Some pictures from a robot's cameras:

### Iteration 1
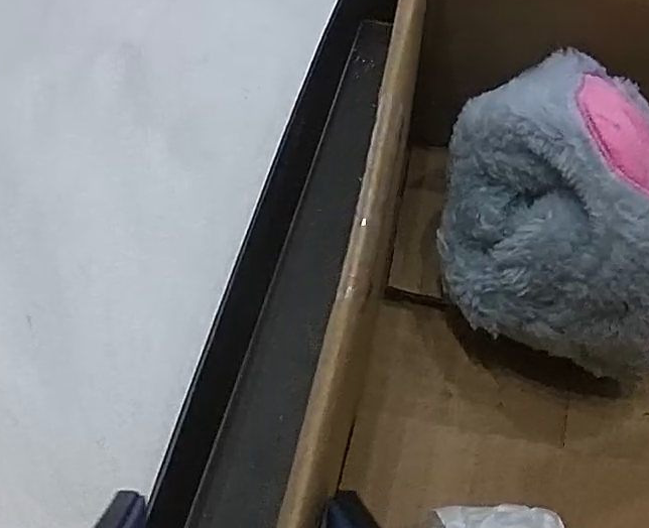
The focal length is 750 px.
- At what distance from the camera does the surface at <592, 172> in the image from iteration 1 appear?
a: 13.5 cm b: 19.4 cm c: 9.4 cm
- b

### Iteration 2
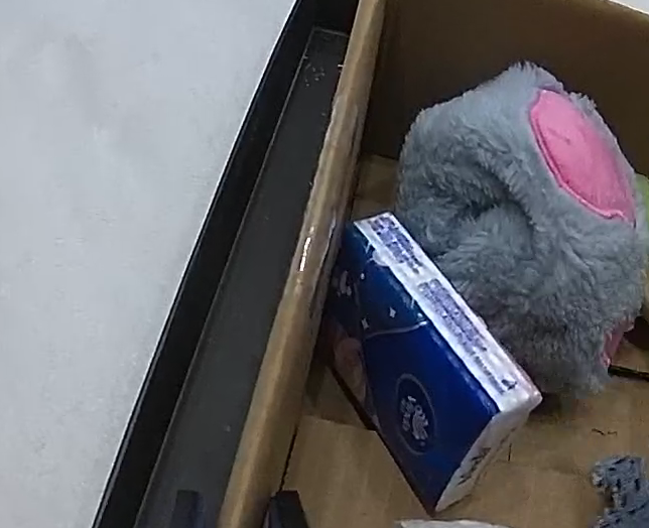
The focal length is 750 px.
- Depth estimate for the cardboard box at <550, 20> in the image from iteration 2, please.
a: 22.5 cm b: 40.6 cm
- a

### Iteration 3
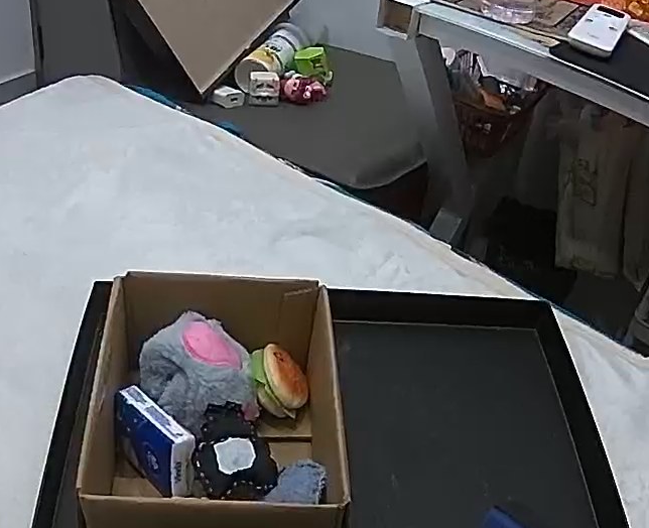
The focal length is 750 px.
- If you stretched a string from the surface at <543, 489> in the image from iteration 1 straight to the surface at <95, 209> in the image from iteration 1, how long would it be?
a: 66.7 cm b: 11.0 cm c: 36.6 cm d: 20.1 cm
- d
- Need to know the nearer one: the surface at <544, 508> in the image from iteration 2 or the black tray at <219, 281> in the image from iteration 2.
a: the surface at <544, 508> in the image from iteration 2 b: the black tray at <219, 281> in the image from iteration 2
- a
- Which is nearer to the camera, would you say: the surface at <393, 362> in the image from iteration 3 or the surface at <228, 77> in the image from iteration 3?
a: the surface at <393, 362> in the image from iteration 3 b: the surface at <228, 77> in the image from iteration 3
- a
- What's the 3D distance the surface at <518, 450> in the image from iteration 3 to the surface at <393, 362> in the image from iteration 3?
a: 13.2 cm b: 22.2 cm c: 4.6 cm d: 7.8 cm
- a
